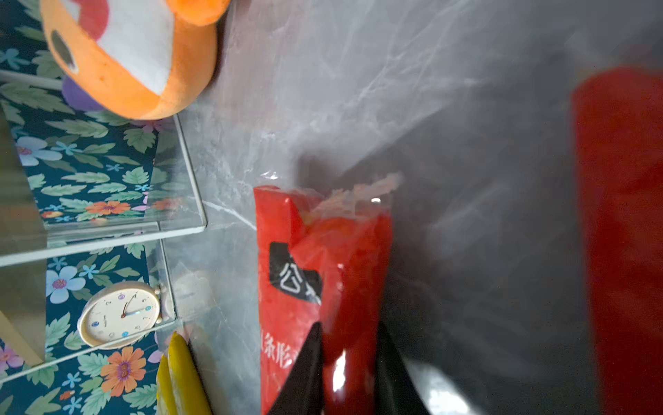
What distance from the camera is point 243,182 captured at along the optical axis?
0.191 metres

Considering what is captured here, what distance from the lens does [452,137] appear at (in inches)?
3.08

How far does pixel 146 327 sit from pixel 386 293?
68.6 centimetres

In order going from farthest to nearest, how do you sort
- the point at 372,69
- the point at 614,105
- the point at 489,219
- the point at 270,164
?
the point at 270,164
the point at 372,69
the point at 489,219
the point at 614,105

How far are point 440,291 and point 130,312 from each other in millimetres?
690

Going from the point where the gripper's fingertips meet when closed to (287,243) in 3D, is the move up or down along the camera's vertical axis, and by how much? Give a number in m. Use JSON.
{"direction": "up", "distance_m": 0.033}

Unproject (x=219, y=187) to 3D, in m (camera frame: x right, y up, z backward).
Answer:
(-0.127, 0.012, -0.231)

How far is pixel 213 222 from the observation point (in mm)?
250

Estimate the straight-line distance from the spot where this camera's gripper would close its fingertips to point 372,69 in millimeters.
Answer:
103

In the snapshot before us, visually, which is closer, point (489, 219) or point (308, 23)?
point (489, 219)

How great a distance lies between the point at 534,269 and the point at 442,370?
0.048 m

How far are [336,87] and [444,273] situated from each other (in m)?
0.091

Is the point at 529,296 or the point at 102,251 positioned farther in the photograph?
the point at 102,251

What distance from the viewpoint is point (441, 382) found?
8.6 centimetres

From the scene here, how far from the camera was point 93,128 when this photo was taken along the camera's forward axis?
420 mm

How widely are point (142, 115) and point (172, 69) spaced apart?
0.050 metres

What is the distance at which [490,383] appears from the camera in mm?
75

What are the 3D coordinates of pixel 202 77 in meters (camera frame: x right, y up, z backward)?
(-0.120, 0.096, -0.192)

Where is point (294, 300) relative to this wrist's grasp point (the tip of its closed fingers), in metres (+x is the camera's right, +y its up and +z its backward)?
(-0.021, 0.011, -0.003)

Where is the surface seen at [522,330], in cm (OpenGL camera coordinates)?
(5.1, -3.6, -6.8)

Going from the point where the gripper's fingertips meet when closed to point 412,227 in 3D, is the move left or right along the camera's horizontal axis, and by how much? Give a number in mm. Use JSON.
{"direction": "right", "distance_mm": 27}

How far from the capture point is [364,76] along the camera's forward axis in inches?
3.99

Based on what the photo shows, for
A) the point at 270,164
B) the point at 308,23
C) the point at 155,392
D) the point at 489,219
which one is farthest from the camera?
the point at 155,392

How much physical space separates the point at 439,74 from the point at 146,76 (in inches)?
7.70

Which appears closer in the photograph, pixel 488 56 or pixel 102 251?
pixel 488 56

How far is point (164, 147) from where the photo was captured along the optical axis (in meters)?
0.411

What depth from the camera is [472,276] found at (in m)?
0.077
